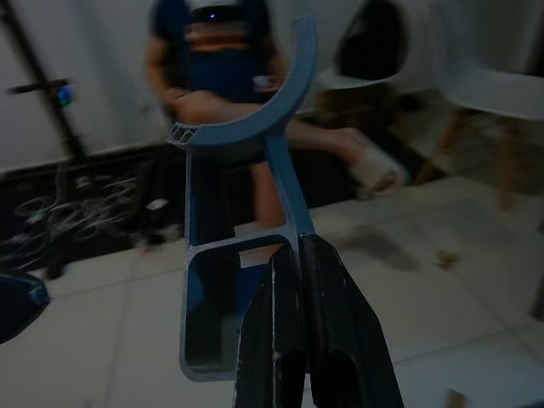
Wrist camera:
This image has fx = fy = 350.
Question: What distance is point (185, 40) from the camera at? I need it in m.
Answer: 1.09 meters

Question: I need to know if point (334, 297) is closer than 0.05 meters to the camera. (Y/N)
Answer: N

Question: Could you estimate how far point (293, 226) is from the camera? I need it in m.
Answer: 0.11 meters

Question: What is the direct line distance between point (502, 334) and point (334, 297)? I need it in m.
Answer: 1.01 meters

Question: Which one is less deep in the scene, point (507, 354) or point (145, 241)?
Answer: Point (507, 354)

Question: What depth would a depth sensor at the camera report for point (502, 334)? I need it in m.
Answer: 0.85 meters

